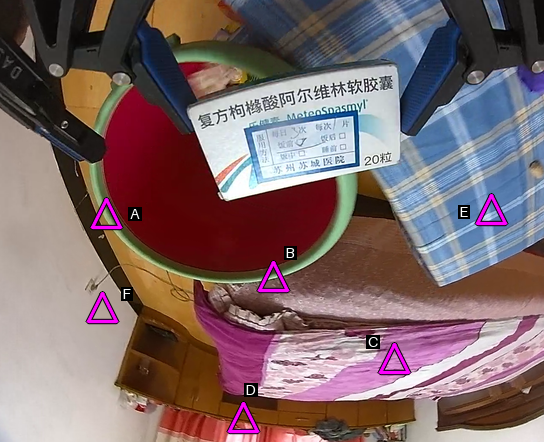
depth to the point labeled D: 215.0 centimetres.
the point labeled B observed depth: 27.6 centimetres.
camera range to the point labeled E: 20.5 centimetres.
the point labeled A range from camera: 23.1 centimetres.
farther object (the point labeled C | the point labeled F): The point labeled F.
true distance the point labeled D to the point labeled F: 182.9 centimetres.
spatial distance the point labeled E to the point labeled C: 61.8 centimetres.
